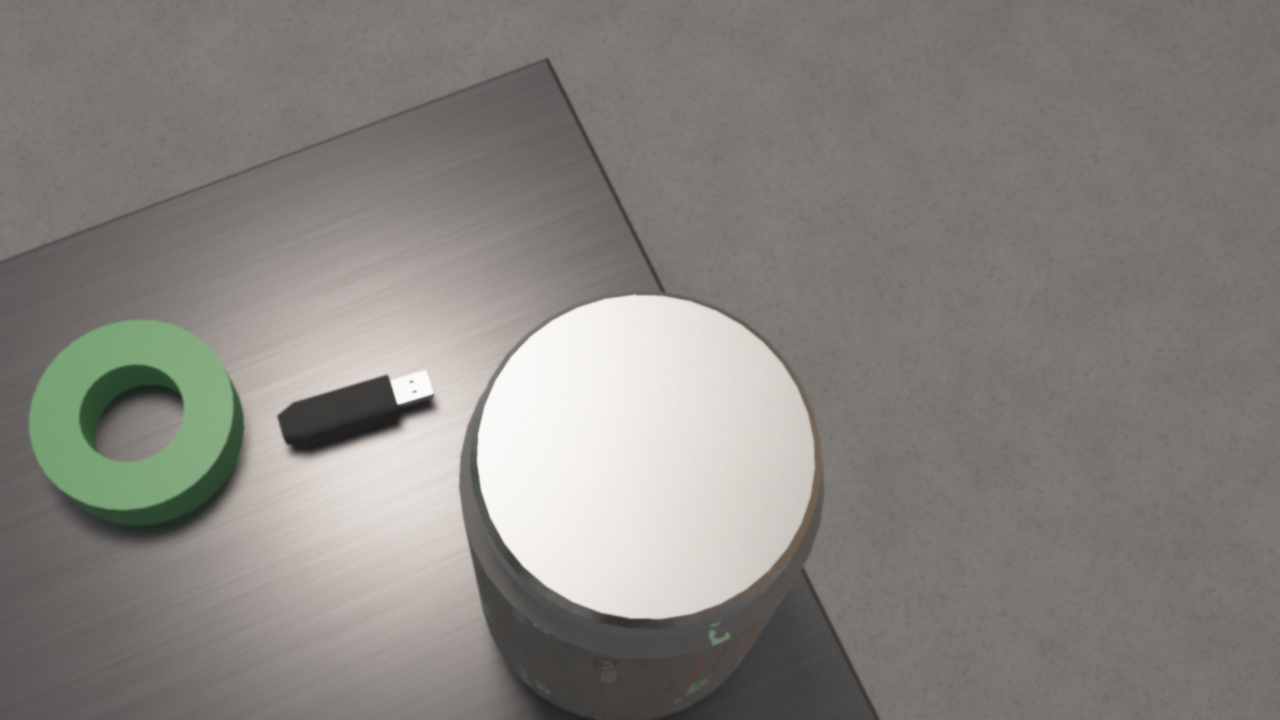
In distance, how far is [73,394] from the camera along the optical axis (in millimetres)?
488

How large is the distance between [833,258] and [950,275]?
0.342 feet

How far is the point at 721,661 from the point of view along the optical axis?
41.0 cm

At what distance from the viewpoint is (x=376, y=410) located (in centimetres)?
49.8

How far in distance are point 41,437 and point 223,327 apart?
0.068 metres

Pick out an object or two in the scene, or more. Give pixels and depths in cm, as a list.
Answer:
- jar (637, 501): 36.2 cm

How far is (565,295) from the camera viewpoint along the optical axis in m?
0.529

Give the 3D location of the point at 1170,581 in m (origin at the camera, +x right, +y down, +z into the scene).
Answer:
(0.438, 0.183, 1.301)

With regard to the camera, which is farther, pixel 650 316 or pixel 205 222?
pixel 205 222

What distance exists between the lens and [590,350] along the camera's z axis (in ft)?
1.226

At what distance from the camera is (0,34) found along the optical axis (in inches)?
56.00

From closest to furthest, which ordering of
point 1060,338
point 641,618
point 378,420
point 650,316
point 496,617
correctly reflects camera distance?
point 641,618 → point 650,316 → point 496,617 → point 378,420 → point 1060,338

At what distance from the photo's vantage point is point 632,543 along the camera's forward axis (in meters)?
0.358

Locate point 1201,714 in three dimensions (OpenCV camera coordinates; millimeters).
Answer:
(451, 285, 1264)

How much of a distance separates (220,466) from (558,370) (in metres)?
0.165

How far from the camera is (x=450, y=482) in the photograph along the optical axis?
1.655ft

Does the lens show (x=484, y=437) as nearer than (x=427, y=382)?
Yes
